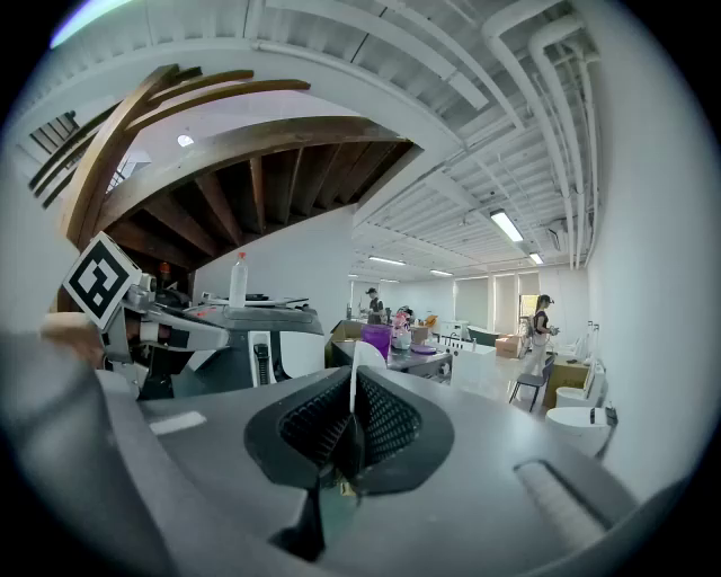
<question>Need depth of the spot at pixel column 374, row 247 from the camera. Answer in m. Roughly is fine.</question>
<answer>4.3 metres</answer>
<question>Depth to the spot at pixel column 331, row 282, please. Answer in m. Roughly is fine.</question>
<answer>2.1 metres</answer>
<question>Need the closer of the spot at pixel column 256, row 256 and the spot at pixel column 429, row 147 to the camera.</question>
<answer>the spot at pixel column 429, row 147</answer>
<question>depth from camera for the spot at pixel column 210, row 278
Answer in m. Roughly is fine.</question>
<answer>1.4 metres</answer>
